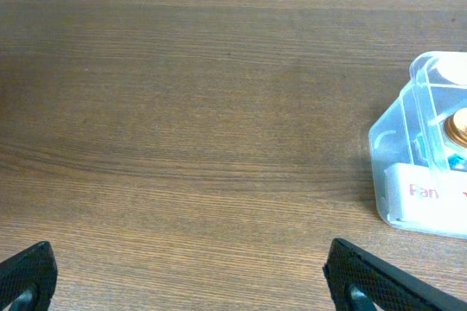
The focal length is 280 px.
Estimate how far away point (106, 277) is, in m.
0.268
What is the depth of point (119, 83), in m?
0.367
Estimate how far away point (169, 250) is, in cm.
27.5
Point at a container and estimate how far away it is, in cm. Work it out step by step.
Location: (409, 139)
Edge pixels: (419, 56), (419, 231)
Span in pixels = 231 − 56 = 175 px
True span ≈ 15.6 cm
Distance = focal length × true span ÷ span in pixels = 280 × 15.6 ÷ 175 = 25.0 cm
